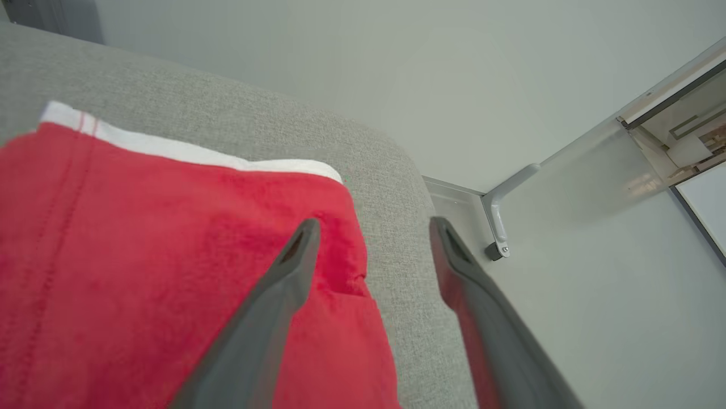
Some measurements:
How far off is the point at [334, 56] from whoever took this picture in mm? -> roughly 470 millimeters
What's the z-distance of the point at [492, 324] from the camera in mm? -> roughly 67 millimeters
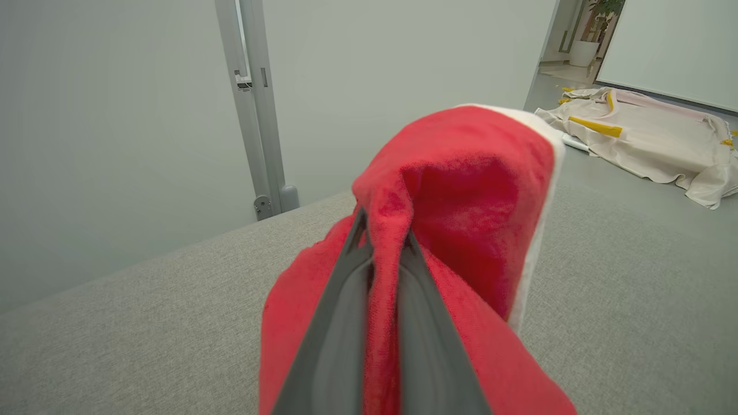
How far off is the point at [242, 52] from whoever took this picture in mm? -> roughly 494 millimeters
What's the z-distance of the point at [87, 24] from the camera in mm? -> roughly 358 millimeters
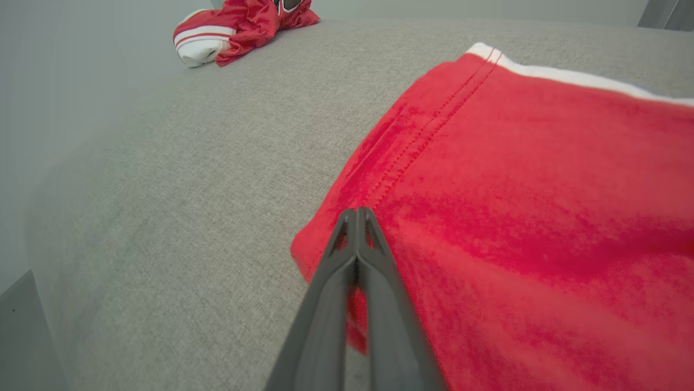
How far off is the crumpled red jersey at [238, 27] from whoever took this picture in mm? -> roughly 382 millimeters
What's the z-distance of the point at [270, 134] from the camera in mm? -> roughly 217 millimeters
